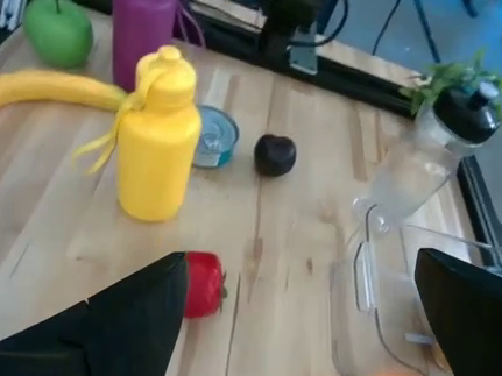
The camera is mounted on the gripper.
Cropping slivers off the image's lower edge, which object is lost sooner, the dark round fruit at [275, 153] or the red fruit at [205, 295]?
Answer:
the red fruit
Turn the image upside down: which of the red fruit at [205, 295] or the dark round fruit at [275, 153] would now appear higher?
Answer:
the red fruit
